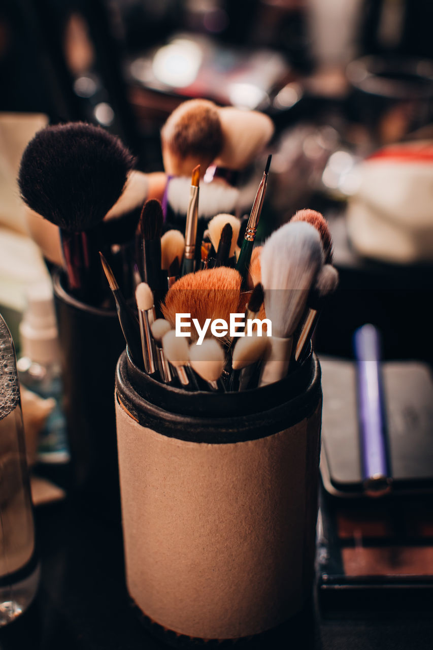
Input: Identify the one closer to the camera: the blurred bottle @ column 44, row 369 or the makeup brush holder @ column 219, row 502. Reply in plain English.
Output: The makeup brush holder, it seems.
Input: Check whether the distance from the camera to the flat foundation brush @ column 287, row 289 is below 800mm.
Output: Yes.
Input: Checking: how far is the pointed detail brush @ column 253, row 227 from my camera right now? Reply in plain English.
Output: Roughly 360mm.
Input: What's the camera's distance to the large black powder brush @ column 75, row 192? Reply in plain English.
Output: 375mm.
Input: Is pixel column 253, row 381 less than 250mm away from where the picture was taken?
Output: No.
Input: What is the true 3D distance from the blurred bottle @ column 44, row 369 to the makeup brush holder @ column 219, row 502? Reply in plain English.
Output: Somewhere around 208mm.
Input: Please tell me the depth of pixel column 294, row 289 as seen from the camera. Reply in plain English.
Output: It's roughly 331mm from the lens.
